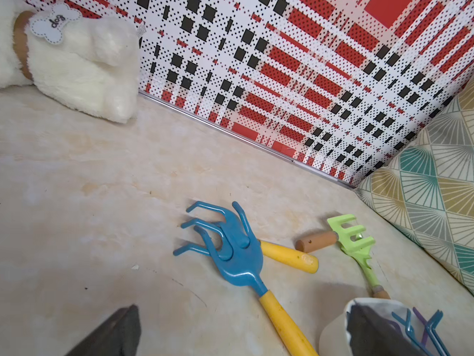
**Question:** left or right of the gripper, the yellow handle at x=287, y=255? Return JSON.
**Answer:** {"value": "right"}

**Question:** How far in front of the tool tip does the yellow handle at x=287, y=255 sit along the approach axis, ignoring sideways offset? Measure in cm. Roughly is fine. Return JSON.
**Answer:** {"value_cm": 20}

